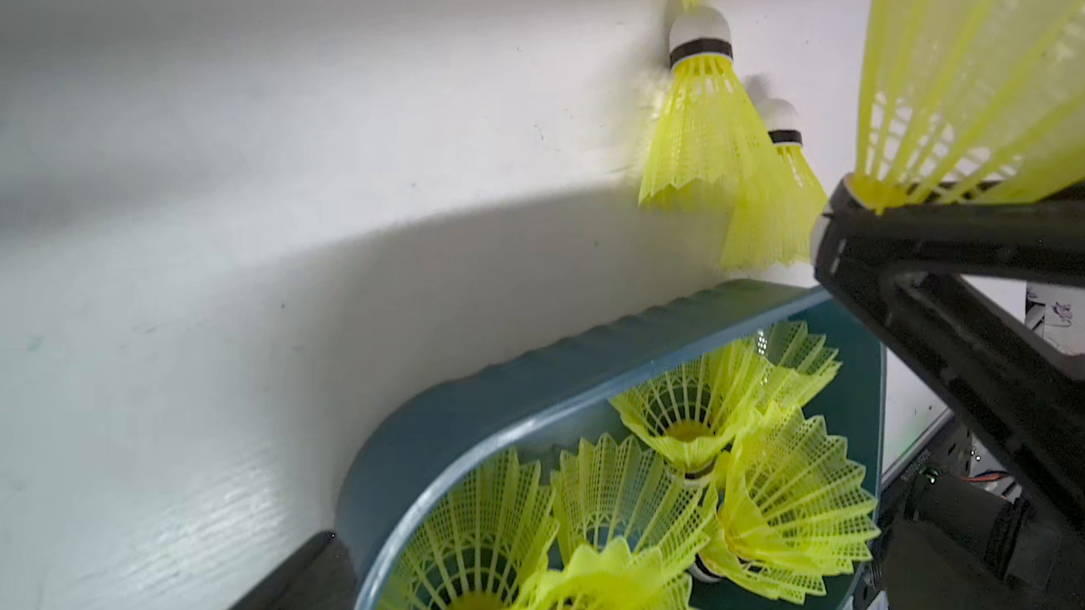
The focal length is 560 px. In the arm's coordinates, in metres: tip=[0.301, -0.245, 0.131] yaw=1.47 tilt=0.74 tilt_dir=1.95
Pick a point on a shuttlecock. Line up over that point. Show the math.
Shuttlecock: pixel (479, 544)
Spot straight below the gripper: (483, 426)
Gap right in the image ≈ 0.019 m
Gap up in the image ≈ -0.069 m
Image right, in the arm's axes = (cos(yaw), sin(yaw)) = (cos(1.47), sin(1.47)) = (0.101, 0.995)
Image up, in the arm's axes = (-sin(yaw), cos(yaw)) = (-0.995, 0.101)
Move = gap right · image right + gap up · image up = 0.019 · (0.101, 0.995) + (-0.069) · (-0.995, 0.101) = (0.071, 0.012) m
Goal = tip + move = (0.301, -0.245) + (0.071, 0.012) = (0.372, -0.233) m
Distance to move = √(0.071² + 0.012²) = 0.072 m
Lined up to begin with (within 0.02 m)? 0.072 ≥ 0.02, so no
